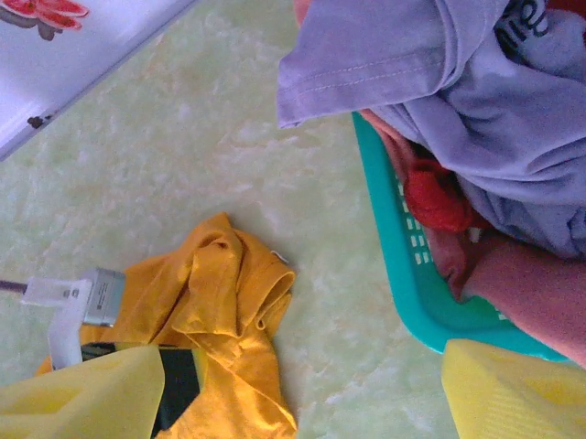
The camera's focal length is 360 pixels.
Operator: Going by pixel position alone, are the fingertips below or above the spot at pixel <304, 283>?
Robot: Below.
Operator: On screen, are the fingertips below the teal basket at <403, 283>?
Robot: Yes.
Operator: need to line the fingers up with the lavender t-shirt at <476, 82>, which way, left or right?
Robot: right
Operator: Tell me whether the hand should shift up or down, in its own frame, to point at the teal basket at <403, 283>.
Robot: down
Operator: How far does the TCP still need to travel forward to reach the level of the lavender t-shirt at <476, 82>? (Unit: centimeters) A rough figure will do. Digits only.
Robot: 12
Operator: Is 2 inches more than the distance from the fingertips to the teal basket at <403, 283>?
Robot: No.
